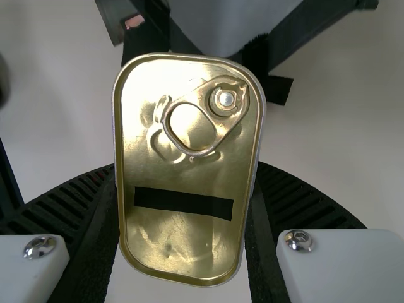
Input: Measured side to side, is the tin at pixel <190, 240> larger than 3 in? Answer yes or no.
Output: No.
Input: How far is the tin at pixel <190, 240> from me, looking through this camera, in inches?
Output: 3.9 in.
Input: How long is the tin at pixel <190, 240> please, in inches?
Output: 3.5 in.
